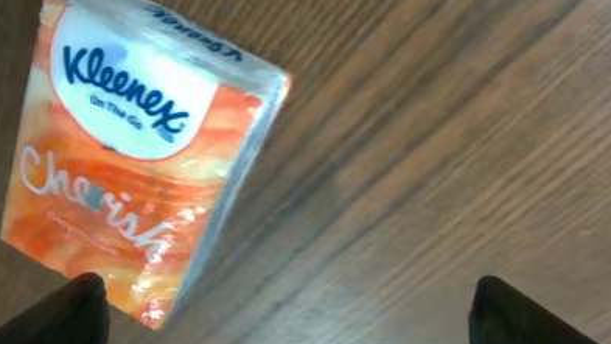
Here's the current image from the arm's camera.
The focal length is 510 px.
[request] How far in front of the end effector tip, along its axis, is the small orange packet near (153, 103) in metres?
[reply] Roughly 0.025 m
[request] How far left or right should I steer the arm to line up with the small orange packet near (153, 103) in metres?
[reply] 0.028 m to the left
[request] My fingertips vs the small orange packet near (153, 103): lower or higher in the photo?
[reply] Lower
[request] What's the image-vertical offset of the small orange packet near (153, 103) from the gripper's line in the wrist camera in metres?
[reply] 0.030 m up
